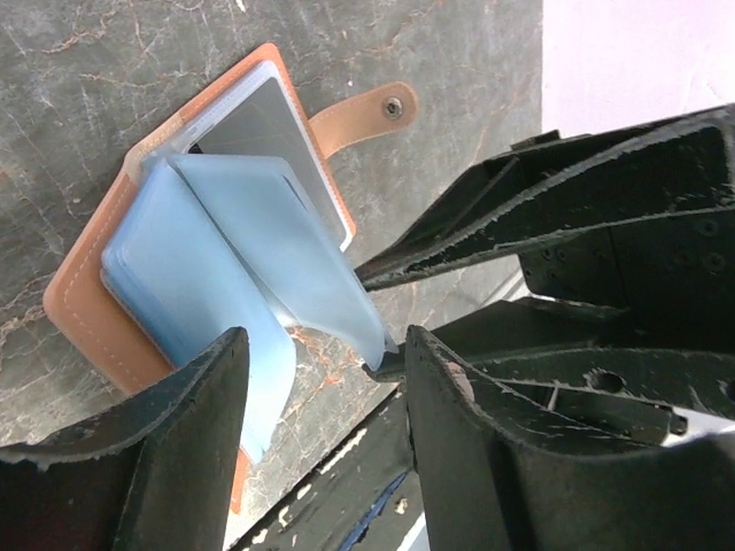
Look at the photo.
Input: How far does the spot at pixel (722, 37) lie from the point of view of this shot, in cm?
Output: Approximately 52.0 cm.
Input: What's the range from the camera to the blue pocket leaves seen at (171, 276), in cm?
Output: 13.3 cm, roughly.
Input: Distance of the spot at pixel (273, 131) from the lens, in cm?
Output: 20.4 cm or so.
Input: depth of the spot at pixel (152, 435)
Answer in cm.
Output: Around 7.1 cm.
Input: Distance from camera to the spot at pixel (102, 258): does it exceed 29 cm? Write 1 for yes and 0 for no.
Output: 0
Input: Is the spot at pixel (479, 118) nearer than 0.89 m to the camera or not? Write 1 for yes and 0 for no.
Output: 1
